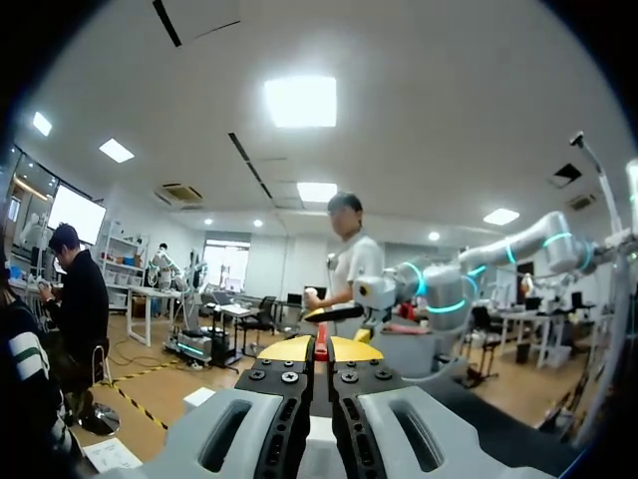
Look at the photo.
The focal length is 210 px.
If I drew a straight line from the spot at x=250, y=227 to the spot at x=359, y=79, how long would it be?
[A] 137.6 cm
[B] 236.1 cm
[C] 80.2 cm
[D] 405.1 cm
D

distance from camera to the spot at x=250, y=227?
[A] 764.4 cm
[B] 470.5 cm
B

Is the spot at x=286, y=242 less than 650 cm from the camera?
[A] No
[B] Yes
B

